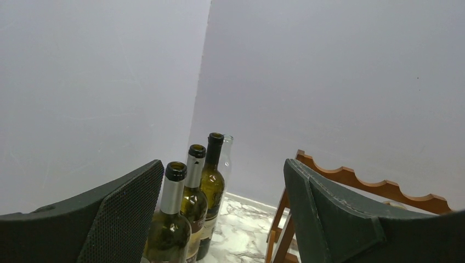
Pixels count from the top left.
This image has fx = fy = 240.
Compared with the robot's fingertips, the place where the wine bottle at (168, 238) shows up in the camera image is lower.
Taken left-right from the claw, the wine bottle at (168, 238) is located 83 mm to the left.
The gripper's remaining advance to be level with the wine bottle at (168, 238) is 19 mm.
